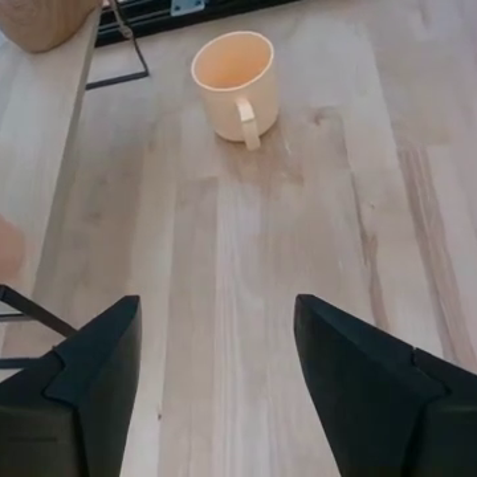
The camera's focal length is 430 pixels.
To grasp the cup seen at (232, 64), the gripper must open about 7.8 cm.
The vector from the cup seen at (232, 64) to the handle seen at (247, 111) has a length of 9.6 cm.
The longest visible dimension of the cup seen at (232, 64) is 11.4 cm.
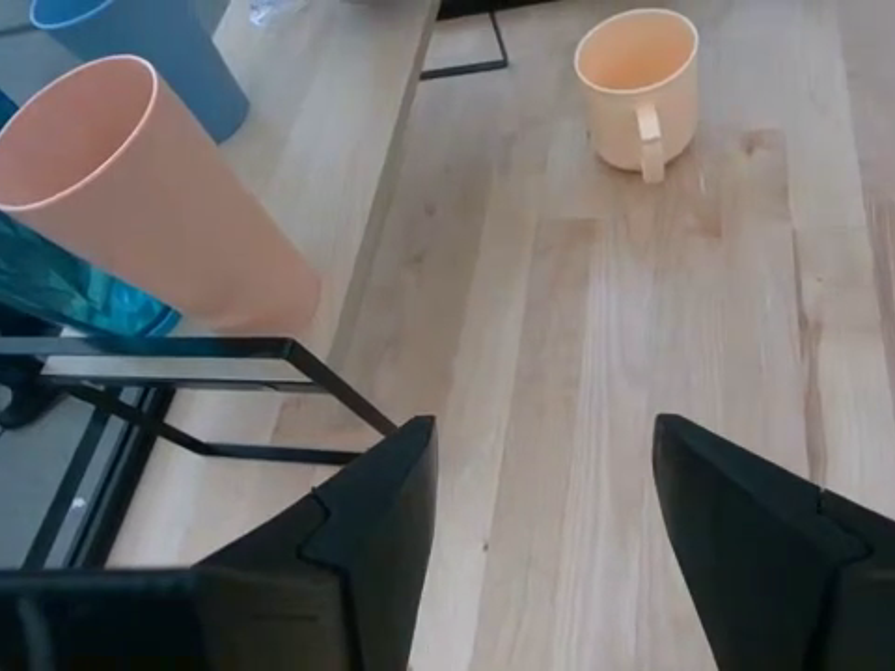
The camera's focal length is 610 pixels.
To grasp the orange cup seen at (109, 174), the gripper must open about 6.7 cm.
The vector from the handle seen at (647, 114) to the orange cup seen at (109, 174) has a length of 32.9 cm.
